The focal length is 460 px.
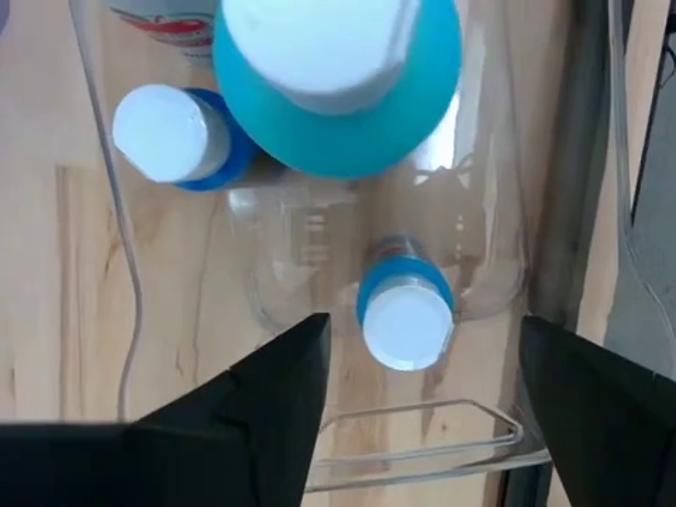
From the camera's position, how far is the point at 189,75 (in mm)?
230

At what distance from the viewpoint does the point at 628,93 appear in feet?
0.693

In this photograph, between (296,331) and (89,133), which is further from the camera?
(89,133)

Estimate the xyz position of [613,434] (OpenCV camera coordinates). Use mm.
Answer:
(43, 28, 66)

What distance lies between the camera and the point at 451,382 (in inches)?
9.57

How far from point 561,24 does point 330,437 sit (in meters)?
0.244

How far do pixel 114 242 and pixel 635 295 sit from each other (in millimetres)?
279

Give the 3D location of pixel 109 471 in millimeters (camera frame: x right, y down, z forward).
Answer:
(-17, 17, 36)

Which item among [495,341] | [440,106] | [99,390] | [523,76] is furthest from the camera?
[99,390]

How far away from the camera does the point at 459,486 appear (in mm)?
251

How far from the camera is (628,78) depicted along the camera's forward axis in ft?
0.687

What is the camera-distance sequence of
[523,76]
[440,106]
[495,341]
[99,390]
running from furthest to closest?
[99,390], [495,341], [523,76], [440,106]

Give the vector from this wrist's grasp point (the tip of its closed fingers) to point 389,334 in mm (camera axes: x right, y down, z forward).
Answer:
(-5, 6, 35)

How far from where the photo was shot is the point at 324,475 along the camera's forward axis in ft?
0.842

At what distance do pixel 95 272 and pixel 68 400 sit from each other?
7.4 centimetres

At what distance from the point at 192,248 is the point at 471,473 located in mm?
196

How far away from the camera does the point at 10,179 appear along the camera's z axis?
245 mm

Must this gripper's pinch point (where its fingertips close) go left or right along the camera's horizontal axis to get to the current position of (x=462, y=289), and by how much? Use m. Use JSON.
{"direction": "right", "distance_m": 0.045}

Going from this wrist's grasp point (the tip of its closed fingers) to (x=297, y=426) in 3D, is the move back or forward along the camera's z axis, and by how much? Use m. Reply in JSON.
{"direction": "back", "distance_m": 0.026}

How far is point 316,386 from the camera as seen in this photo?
9.2cm

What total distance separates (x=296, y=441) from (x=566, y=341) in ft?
0.178

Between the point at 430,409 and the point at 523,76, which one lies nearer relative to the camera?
the point at 523,76

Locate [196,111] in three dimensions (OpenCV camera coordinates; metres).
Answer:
(-0.038, -0.039, 0.129)

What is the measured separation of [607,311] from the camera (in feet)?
0.754

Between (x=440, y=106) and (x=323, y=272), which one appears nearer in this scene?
(x=440, y=106)

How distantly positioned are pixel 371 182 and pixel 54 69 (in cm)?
16.4

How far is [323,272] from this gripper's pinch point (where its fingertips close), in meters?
0.135
